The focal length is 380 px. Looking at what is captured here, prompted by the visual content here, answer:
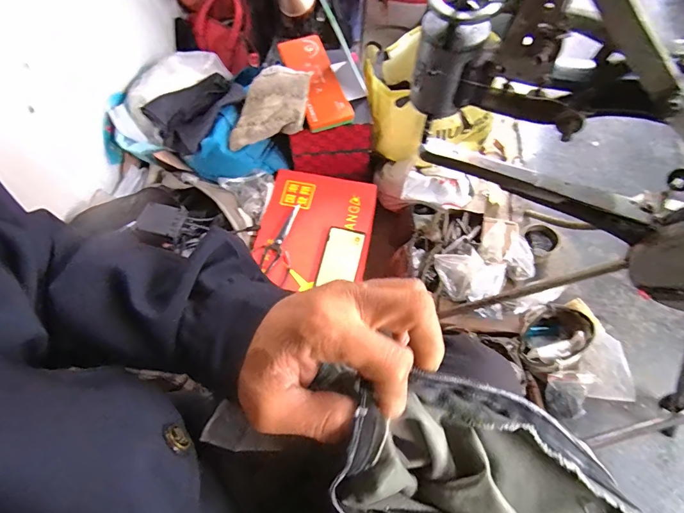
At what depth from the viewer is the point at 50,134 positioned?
0.646 m

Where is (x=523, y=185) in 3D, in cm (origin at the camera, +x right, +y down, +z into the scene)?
(21.3, -8.3, 44.6)

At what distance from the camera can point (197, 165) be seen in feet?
2.450

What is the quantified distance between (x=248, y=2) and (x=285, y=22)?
11.1cm

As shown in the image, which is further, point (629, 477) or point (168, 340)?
point (629, 477)

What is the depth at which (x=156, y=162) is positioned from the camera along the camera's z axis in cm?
78.4

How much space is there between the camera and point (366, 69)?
2.510 feet

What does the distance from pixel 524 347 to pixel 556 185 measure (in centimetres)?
38.1

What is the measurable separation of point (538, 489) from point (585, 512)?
2.7 centimetres

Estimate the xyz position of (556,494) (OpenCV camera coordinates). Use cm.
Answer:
(12.5, 13.9, 22.2)

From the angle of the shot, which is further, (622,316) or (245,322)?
(622,316)

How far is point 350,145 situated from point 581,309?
1.817ft

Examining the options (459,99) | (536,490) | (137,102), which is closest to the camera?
(536,490)

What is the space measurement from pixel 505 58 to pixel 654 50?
99 mm

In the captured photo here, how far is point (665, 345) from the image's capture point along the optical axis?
756 mm

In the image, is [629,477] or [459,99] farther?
[629,477]

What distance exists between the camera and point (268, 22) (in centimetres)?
93.2

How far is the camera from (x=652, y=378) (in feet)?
2.431

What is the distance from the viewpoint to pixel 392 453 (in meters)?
0.189

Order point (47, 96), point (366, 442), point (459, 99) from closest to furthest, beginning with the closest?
point (366, 442) → point (459, 99) → point (47, 96)

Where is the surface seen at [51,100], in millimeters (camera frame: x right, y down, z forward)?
(-495, -266, 648)

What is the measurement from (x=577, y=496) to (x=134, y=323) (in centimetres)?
29.2

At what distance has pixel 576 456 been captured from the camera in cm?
22.5
